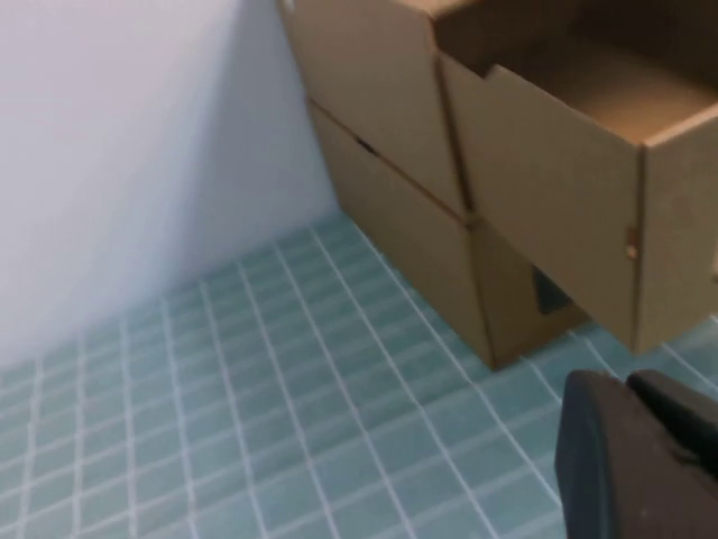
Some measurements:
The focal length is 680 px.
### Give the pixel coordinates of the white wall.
(x=122, y=145)

